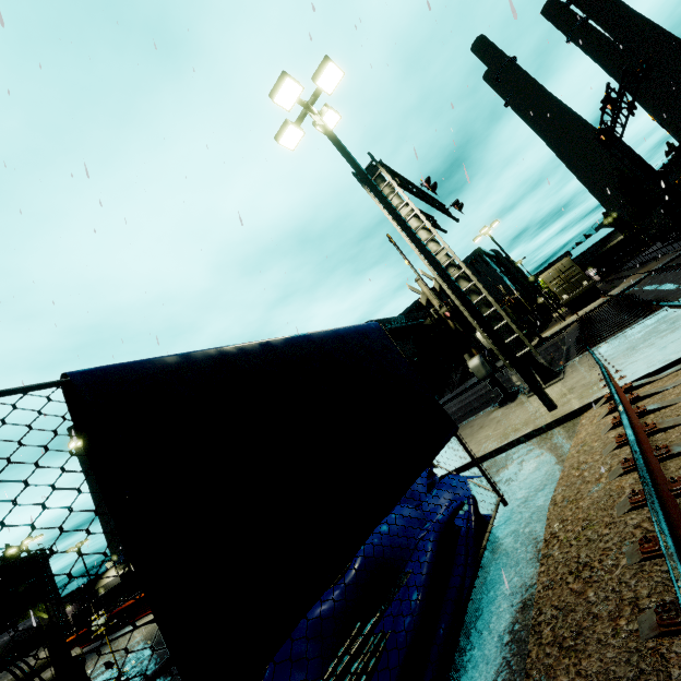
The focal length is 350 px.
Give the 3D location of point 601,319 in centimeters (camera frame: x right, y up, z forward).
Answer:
(1267, 104, 1695)

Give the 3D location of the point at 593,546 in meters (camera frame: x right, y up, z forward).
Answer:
(2.13, -1.73, 2.96)

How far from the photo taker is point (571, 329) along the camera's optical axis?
71.4ft

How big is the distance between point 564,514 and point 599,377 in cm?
483

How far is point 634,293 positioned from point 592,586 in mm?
21708

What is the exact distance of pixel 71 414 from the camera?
2.12 meters

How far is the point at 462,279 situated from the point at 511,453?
217 inches

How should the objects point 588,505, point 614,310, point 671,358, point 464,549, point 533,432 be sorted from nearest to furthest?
point 588,505 < point 464,549 < point 671,358 < point 533,432 < point 614,310

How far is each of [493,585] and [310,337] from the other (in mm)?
3121

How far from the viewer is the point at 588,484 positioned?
13.0ft

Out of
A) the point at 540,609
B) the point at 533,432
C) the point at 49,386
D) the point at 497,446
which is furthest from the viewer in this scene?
the point at 497,446

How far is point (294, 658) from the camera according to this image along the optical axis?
3.79m

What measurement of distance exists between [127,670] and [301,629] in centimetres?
1094

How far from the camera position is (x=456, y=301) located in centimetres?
1044

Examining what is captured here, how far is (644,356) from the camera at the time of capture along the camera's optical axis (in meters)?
6.75

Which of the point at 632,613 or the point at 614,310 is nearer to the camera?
the point at 632,613

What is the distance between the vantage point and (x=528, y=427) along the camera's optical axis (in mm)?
7205

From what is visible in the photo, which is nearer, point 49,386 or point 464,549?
point 49,386

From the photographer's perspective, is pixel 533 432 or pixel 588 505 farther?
pixel 533 432

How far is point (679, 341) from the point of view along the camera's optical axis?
6.31m

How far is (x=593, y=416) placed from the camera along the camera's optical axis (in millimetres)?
5865

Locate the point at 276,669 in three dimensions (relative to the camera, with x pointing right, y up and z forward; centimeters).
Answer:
(-69, -356, 381)

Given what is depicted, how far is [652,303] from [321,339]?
1190 cm
